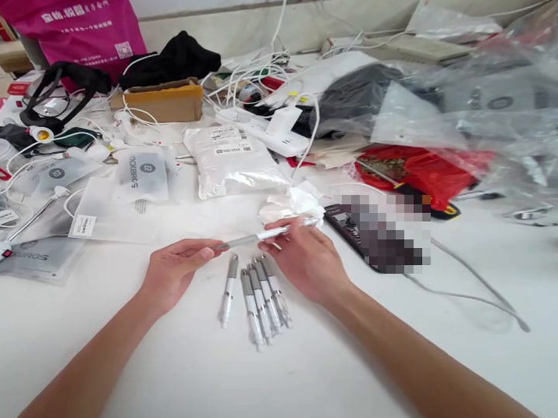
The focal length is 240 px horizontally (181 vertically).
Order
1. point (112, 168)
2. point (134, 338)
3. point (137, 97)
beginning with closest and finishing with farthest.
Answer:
point (134, 338)
point (112, 168)
point (137, 97)

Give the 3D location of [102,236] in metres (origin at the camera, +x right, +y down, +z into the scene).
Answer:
(-0.281, 0.056, 0.333)

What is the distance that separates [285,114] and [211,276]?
1.451 feet

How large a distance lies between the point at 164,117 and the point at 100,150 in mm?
209

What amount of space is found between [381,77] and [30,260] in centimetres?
75.4

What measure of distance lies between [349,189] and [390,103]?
23.3 centimetres

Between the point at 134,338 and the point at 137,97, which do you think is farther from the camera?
the point at 137,97

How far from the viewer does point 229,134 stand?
1.755 ft

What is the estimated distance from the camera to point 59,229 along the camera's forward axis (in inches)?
12.45

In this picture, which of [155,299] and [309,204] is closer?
[155,299]

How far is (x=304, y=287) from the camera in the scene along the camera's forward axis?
0.35m

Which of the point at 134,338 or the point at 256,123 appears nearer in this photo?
the point at 134,338

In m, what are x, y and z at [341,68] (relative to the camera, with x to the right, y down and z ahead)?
(0.115, -0.403, 0.677)

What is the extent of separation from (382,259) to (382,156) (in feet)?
0.87

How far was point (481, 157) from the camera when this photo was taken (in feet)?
1.80

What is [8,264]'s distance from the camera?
0.26 metres

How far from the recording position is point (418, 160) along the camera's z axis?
551 millimetres

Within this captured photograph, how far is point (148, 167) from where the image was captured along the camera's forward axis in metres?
0.44

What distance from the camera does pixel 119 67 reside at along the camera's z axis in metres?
0.62

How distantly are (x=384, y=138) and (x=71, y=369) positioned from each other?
673mm

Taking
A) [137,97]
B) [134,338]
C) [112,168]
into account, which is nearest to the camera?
[134,338]

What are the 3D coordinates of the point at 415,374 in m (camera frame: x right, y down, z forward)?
(0.137, 0.236, 0.312)

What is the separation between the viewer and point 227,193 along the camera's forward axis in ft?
1.56
